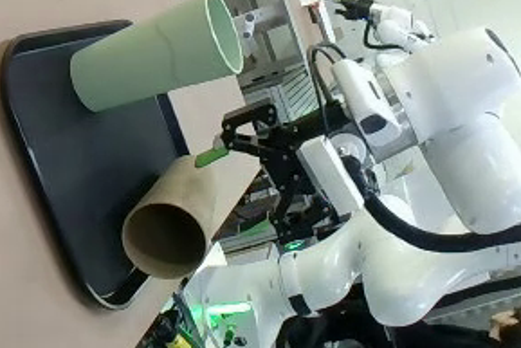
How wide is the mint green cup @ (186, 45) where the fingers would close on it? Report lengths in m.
0.073 m.

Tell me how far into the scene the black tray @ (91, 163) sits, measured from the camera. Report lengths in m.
0.626 m.

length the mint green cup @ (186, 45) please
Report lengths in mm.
175 mm.

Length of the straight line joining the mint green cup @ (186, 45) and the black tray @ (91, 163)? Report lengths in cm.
15.1 cm.

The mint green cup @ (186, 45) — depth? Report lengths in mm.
584 mm.

